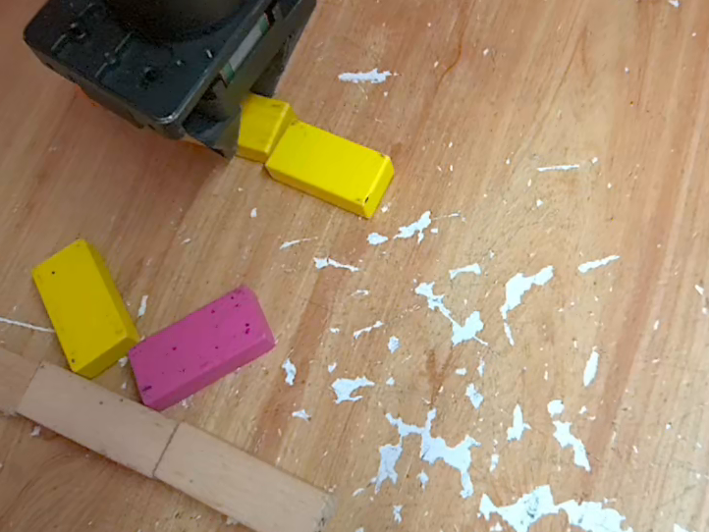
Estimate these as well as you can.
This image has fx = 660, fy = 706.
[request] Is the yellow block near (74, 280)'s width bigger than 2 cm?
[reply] yep
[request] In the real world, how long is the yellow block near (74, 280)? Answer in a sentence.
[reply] The longest measurement of the yellow block near (74, 280) is around 6.3 cm.
